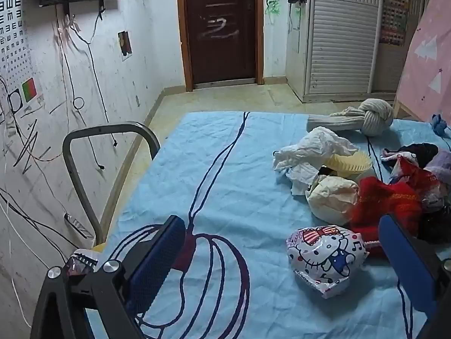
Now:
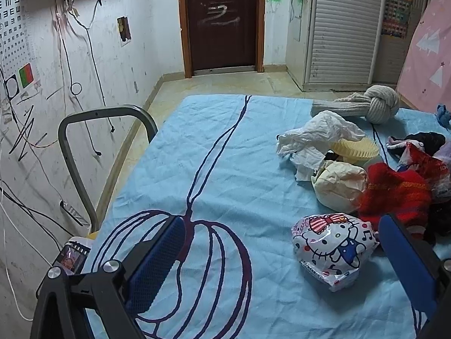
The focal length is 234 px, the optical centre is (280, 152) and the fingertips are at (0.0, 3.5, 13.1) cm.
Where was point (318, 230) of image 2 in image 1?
[311, 241]
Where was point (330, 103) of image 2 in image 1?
[326, 117]
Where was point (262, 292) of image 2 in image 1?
[259, 300]
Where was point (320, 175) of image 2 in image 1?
[314, 190]
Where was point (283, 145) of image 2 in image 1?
[279, 161]
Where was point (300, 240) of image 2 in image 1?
[293, 251]
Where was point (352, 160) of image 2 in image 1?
[345, 174]
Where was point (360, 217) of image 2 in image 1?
[352, 229]
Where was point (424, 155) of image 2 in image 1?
[414, 167]
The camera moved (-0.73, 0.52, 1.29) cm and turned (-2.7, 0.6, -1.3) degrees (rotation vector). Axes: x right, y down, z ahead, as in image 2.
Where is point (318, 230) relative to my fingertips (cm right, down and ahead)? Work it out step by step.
Same point in image 1: (311, 241)
Lens distortion: small
Corrected for the turn = (311, 241) rotated by (2.7, -0.6, 1.3) degrees = (306, 229)
Shift in x = 306 - 318 = -12 px
Pixels from centre = 306 - 280 = 26 px
Depth = (focal length · move right - pixels from centre · move ahead) / shift = (234 · (-0.73) - 26 · 1.29) / (-12) = (-170.82 - 33.54) / (-12) = -204.36 / (-12) = 17.0 cm
Right of the camera ≈ 3.0 cm
Down from the camera ≈ 5.9 cm
Offset = (right, down, depth) - fingertips = (3.0, 5.9, 17.0) - (0.0, 3.5, 13.1) = (3.0, 2.4, 3.9) cm
Between the fingers? no
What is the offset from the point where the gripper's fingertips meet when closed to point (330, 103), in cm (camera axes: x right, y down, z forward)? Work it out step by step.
Same point in image 1: (326, 117)
Lens distortion: small
Corrected for the turn = (326, 117) rotated by (2.7, -0.6, 1.3) degrees = (325, 107)
Shift in x = 325 - 330 = -5 px, too small to triangulate
Estimated depth ≈ 33.4 cm
Right of the camera ≈ 7.5 cm
Down from the camera ≈ -7.2 cm
Offset = (right, down, depth) - fingertips = (7.5, -7.2, 33.4) - (0.0, 3.5, 13.1) = (7.5, -10.7, 20.3) cm
Between the fingers? no
